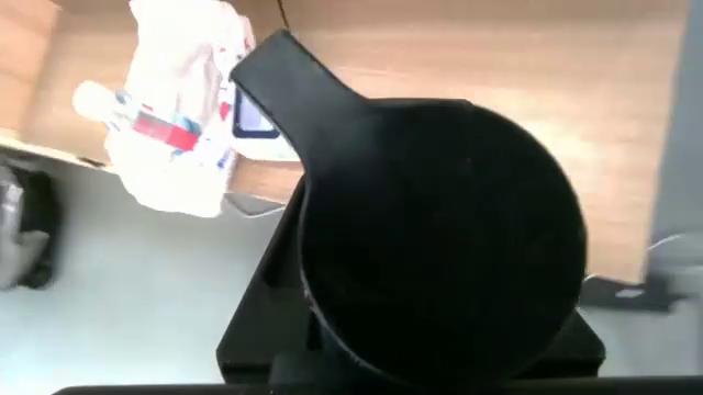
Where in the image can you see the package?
(176, 88)

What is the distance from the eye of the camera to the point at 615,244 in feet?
1.178

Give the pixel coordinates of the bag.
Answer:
(176, 165)

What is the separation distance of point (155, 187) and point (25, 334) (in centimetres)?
191.6

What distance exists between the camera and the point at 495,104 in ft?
1.414

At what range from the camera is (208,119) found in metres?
0.591

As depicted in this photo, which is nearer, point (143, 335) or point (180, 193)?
point (180, 193)

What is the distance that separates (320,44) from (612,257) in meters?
0.466

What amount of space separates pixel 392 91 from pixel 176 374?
141.4 cm

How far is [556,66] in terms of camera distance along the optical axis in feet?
1.351

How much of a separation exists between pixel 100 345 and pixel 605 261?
1877mm

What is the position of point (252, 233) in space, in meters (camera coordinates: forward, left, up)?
(1.396, 0.382, -0.146)

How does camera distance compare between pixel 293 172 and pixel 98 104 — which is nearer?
pixel 98 104

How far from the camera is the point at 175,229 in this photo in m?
1.541

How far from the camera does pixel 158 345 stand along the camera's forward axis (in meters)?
1.430

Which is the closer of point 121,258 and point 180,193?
point 180,193

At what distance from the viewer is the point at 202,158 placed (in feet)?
1.628

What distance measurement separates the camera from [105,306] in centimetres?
157.3

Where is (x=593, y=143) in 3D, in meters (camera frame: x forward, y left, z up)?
(0.383, -0.260, 0.056)
